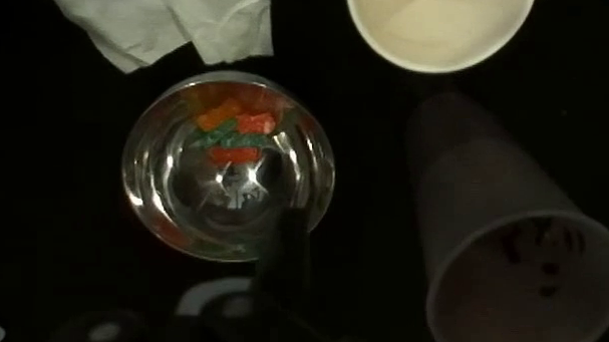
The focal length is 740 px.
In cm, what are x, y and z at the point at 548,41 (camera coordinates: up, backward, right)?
(8.4, -46.3, 15.7)

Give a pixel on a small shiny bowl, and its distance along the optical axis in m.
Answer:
(162,209), 0.440 m

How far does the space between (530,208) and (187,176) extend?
219 millimetres

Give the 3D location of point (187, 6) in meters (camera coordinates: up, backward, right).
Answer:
(0.094, -0.426, -0.066)

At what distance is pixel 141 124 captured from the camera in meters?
0.411

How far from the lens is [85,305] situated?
1.804 feet

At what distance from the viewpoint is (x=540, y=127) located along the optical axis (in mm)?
494

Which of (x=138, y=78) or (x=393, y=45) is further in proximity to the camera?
(x=138, y=78)

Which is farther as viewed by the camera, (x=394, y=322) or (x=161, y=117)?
(x=394, y=322)

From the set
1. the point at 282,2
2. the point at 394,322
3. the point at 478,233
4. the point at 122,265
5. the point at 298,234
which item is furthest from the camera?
the point at 394,322

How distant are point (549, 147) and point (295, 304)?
1.348 feet

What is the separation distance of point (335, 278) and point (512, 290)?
19.5 cm

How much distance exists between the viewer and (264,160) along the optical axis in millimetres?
463

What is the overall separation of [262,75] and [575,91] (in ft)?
0.685

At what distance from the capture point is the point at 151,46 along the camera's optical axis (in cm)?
44.9

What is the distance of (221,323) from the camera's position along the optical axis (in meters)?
0.113

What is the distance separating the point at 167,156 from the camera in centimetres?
44.0

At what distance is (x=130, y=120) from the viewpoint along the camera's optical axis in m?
0.478
